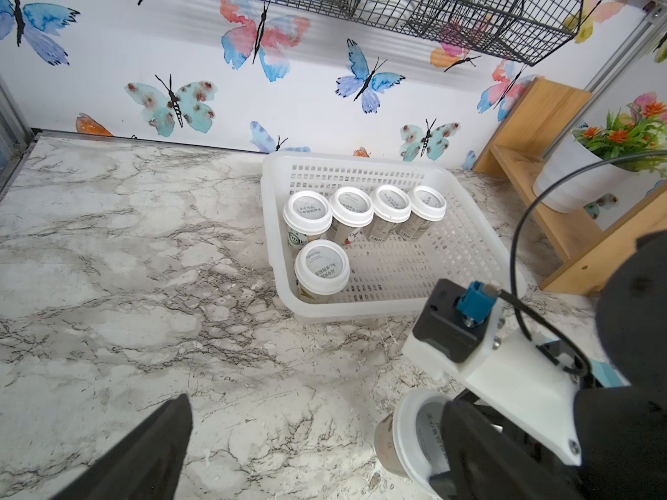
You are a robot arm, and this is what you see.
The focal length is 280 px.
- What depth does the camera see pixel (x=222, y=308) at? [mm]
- Close to 364mm.
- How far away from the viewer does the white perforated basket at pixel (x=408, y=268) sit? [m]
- Looks like 0.497m.
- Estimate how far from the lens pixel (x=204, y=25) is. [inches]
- The depth is 17.1in.
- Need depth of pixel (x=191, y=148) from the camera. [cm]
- 53.3cm from the camera.
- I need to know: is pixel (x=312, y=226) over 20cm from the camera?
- yes
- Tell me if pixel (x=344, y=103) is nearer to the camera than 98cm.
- yes
